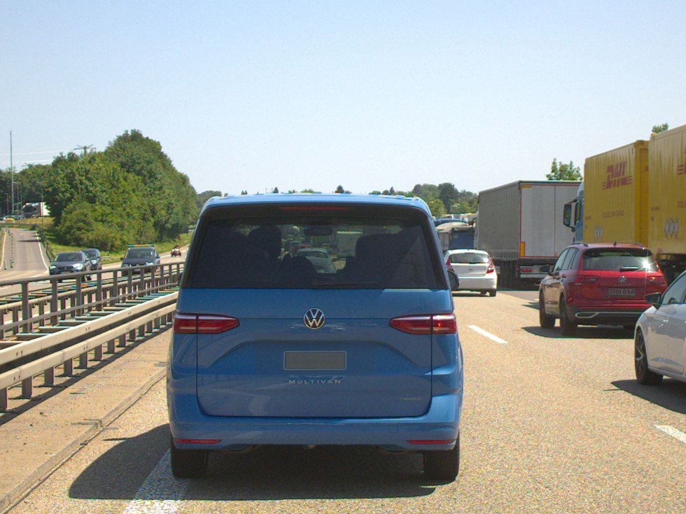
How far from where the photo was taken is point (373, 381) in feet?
33.8

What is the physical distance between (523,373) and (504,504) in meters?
10.2

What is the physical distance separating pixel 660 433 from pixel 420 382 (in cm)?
443

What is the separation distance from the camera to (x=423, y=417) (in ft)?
33.9

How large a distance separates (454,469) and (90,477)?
2552 mm

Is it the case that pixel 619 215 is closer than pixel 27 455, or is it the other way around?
pixel 27 455

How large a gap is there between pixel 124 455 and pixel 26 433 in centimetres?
110

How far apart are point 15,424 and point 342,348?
178 inches

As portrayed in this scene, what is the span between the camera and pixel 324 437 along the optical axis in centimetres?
1020

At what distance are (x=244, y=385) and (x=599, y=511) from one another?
2.25 m

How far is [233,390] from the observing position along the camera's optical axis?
406 inches

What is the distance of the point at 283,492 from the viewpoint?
35.1ft

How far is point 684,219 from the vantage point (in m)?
35.4

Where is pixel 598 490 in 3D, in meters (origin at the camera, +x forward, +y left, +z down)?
(10.87, -1.63, 1.49)

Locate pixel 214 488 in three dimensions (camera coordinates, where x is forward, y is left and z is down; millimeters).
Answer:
(10762, 813, 1464)

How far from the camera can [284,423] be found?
10293mm

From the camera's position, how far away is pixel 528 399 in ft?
55.8

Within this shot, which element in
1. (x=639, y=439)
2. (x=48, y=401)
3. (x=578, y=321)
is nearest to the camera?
(x=639, y=439)

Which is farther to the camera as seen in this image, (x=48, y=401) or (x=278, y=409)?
(x=48, y=401)

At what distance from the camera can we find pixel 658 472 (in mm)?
11660

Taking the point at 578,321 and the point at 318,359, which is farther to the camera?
the point at 578,321

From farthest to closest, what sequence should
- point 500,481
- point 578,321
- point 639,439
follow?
point 578,321 > point 639,439 > point 500,481

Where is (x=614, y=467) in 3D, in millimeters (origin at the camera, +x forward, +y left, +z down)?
(11839, -1892, 1461)
